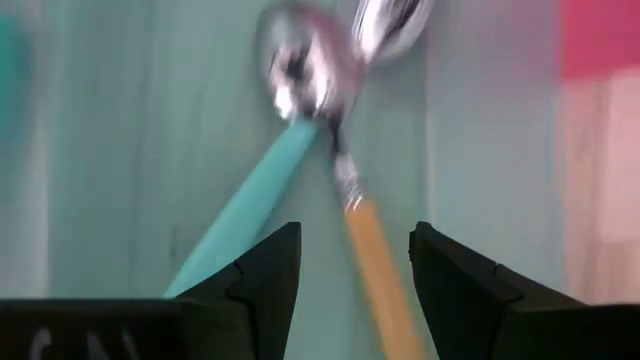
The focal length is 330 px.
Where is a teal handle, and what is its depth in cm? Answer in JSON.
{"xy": [230, 238], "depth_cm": 13.2}
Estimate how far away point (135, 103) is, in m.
0.133
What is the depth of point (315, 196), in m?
0.144
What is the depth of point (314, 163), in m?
0.144
